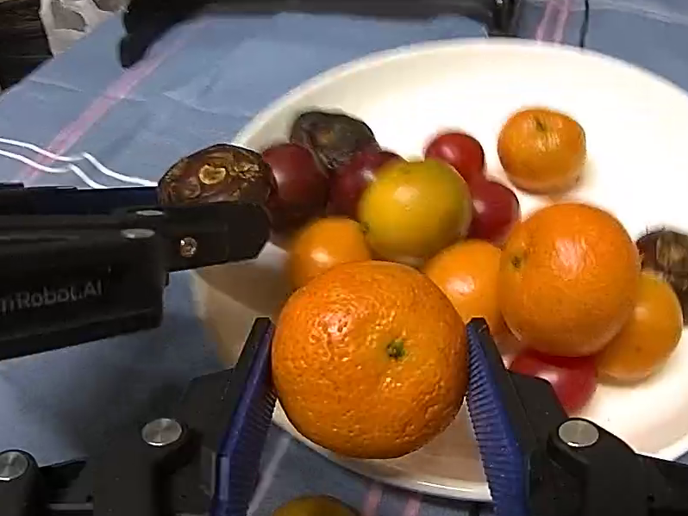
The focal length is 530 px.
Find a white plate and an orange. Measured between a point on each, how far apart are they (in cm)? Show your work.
White plate: pixel (668, 161), depth ≈ 23.7 cm
Orange: pixel (371, 367), depth ≈ 10.1 cm
Difference across the image ≈ 15.7 cm
Depth difference = 23.7 − 10.1 = 13.6 cm
Total distance = √(difference across the image² + depth difference²) = √(15.7² + 13.6²) = 20.8 cm
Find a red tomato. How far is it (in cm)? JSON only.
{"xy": [572, 379], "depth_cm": 14.7}
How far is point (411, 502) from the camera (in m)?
0.152
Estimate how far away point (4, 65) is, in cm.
152.7
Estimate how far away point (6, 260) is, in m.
0.070
